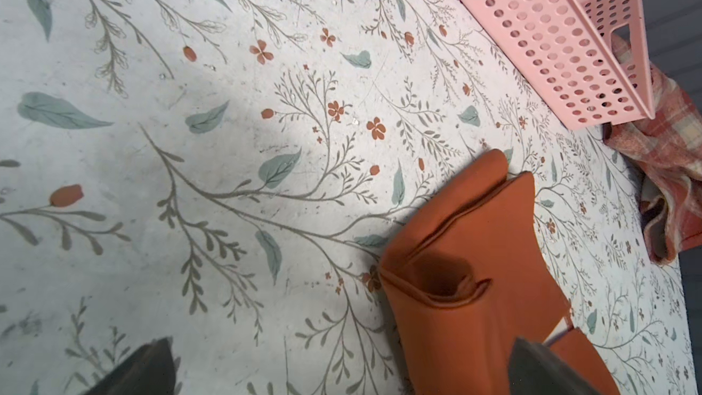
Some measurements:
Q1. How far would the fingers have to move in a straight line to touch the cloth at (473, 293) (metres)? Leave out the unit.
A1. 0.132

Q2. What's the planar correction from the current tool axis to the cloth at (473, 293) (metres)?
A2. right: 0.077 and down: 0.066

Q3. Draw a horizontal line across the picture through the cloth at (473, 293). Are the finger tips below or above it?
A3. below

